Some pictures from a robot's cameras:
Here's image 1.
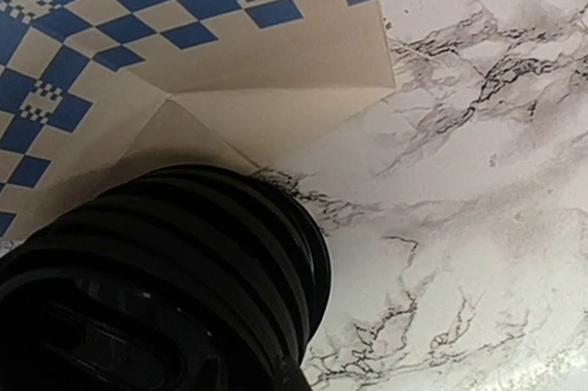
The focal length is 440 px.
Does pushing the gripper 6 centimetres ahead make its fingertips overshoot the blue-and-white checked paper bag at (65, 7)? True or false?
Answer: True
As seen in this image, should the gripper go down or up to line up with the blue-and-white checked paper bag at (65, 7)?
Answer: Up
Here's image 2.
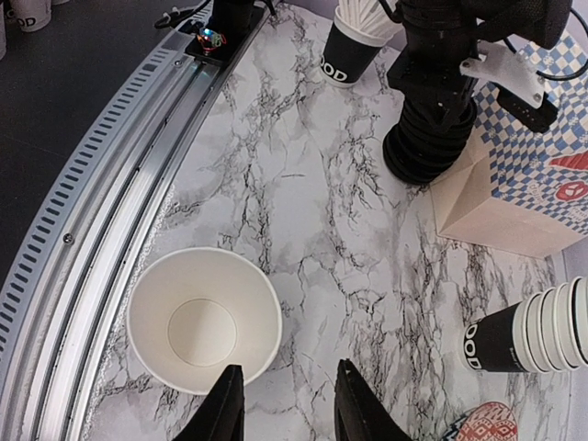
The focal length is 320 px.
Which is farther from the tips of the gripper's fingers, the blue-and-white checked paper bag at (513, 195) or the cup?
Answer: The cup
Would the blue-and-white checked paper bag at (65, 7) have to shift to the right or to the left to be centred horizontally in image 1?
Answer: Right
